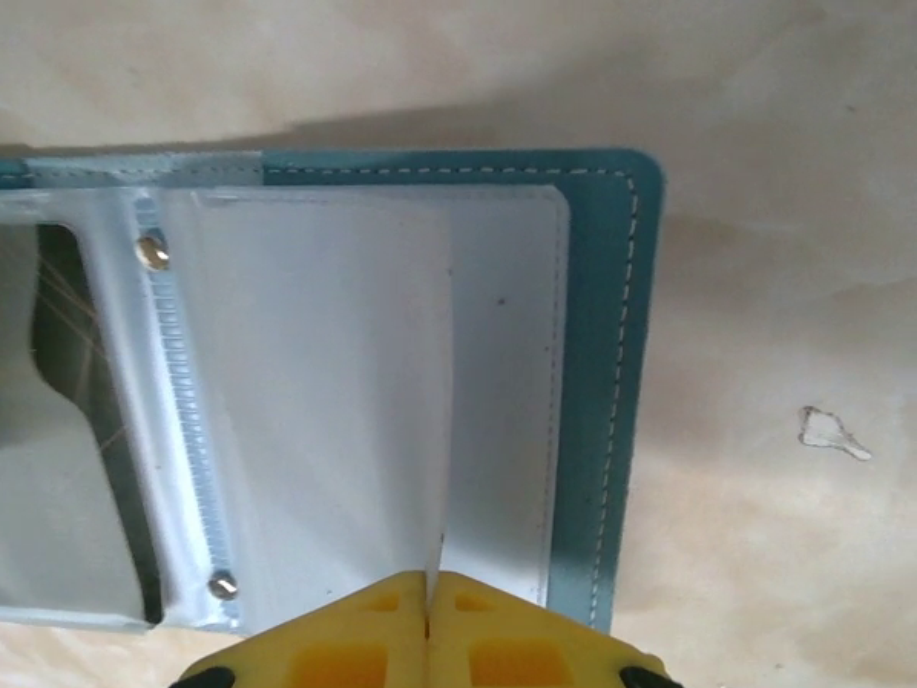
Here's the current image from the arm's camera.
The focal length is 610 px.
I'm trying to aim at the holder at column 611, row 385 — tell me the sideways and up/down shift. (in cm) Number only. Count right and down as positive.
[3, -2]
How far is it, along the gripper's heading, from the fingertips to the holder at column 611, row 385? (in cm) Number only.
3
Tell me the along-axis distance from the gripper's tips to the thin pale leaf at column 321, row 385. (in cm) Number only.
3
What planar nudge makes the fingers point straight at the thin pale leaf at column 321, row 385? (in cm) Number only. Count right and down as positive.
[-2, -2]
